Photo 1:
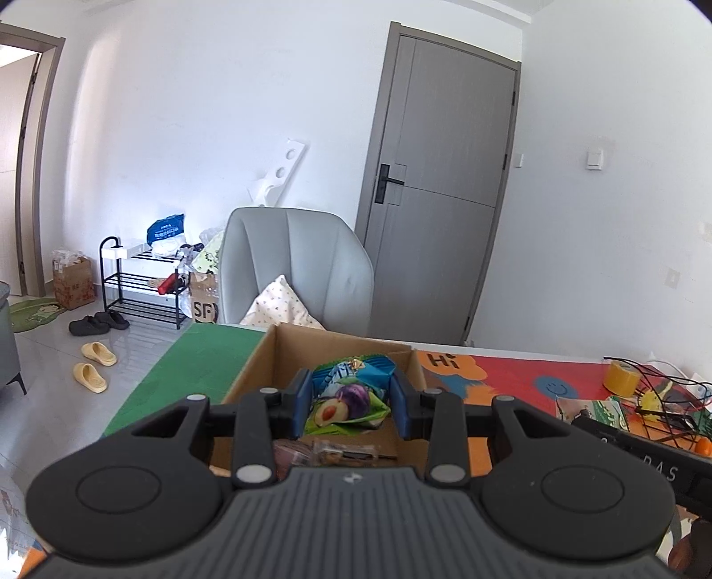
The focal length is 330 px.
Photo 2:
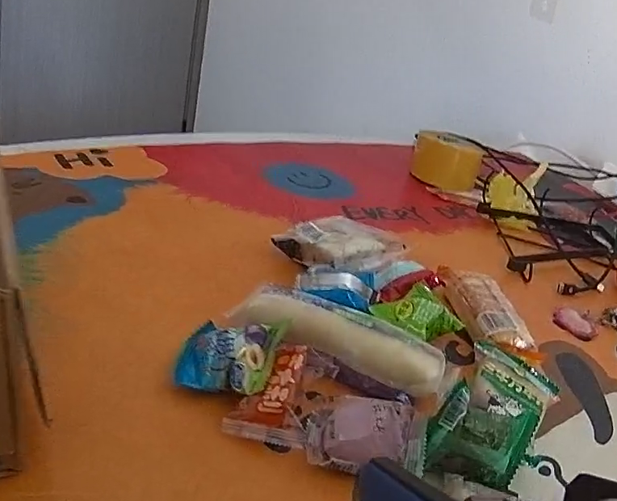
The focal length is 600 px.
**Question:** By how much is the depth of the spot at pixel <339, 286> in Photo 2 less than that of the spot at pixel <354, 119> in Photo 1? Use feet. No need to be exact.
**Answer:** 4

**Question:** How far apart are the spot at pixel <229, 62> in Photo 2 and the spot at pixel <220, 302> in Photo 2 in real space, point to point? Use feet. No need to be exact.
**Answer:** 5

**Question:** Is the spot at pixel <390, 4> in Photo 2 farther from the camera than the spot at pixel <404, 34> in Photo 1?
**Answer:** no

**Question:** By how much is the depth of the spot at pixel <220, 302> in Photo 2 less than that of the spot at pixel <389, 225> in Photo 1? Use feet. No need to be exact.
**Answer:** 5

